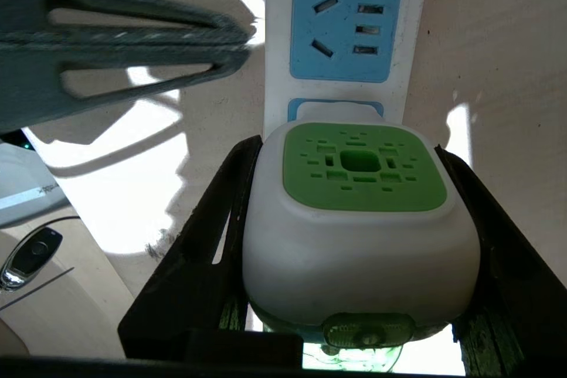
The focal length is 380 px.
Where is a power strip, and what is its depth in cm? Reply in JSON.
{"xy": [342, 0], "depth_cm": 14.2}
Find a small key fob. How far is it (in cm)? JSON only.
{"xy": [32, 254], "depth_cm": 36.4}
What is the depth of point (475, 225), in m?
0.082
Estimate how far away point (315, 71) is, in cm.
15.5
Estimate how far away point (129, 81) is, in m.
0.164
